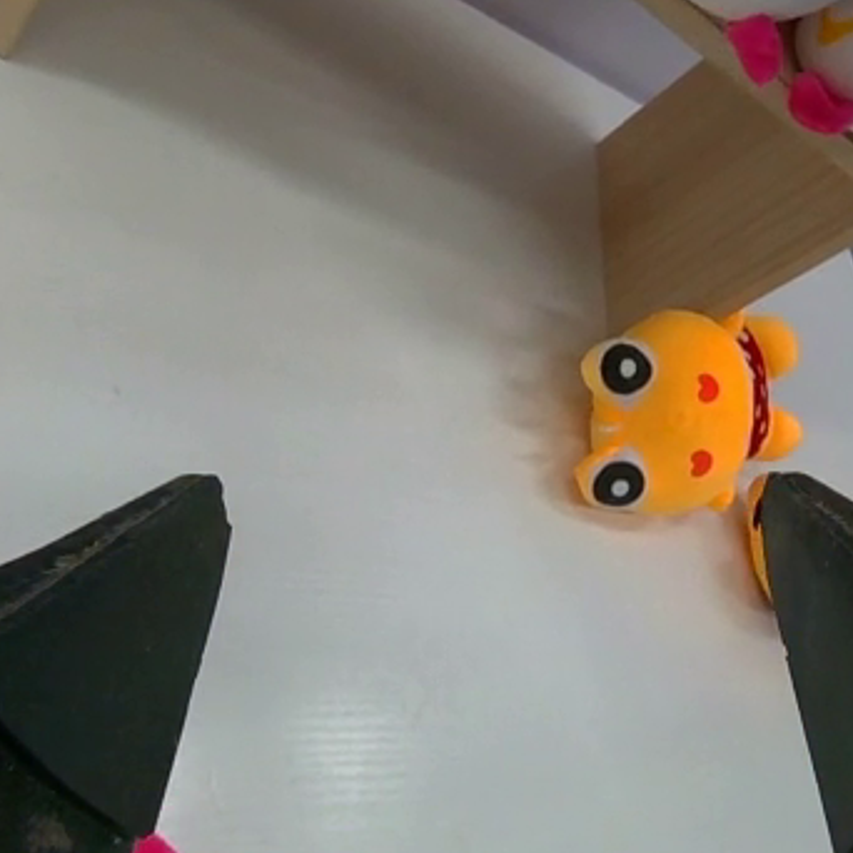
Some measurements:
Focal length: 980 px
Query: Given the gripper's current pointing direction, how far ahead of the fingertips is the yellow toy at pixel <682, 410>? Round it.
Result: 23 centimeters
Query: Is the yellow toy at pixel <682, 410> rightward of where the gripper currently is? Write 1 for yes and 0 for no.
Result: 1
